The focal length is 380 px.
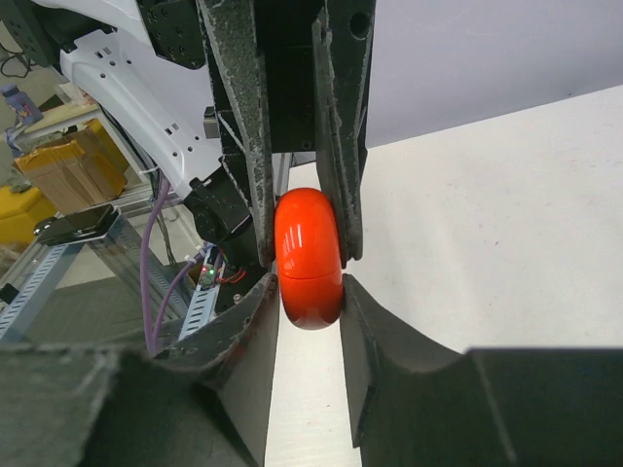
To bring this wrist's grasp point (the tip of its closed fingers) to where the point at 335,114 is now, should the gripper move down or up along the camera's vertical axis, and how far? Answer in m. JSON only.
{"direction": "up", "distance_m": 0.059}

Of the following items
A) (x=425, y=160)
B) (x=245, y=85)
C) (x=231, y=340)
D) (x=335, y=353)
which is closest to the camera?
(x=231, y=340)

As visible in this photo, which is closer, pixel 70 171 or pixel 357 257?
pixel 357 257

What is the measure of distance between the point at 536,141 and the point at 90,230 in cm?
79.2

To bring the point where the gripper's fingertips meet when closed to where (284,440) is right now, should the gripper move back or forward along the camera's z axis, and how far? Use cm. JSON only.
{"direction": "forward", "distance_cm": 19.6}

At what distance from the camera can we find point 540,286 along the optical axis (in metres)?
0.38

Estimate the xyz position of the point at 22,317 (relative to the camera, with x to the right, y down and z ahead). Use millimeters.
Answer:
(-480, 135, 620)

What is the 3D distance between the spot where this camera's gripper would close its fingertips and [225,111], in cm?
8.3

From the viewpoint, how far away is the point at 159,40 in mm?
269

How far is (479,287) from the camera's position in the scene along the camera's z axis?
0.40 meters

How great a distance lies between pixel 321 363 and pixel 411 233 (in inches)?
8.07

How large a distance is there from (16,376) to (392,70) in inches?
28.82

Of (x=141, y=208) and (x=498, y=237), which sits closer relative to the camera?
(x=498, y=237)

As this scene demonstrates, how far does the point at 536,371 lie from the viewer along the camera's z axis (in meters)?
0.03

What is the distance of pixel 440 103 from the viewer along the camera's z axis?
0.71m

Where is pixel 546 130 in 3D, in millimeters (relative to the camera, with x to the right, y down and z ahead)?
(356, -160, 571)

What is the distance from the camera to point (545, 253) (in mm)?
411

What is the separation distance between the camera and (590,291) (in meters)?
0.36

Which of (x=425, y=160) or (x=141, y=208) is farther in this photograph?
(x=141, y=208)

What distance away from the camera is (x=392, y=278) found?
44.8 cm

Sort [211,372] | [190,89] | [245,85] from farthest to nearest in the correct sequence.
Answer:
1. [190,89]
2. [245,85]
3. [211,372]

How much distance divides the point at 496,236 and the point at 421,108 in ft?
1.20

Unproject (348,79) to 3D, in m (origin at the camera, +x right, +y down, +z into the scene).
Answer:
(0.012, -0.054, 0.129)

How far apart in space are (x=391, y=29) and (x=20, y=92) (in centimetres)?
194.5

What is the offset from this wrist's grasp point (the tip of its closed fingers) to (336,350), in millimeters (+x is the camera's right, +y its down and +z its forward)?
(26, 103, 250)

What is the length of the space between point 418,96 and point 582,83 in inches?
11.68

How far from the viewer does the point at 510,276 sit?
0.40 meters
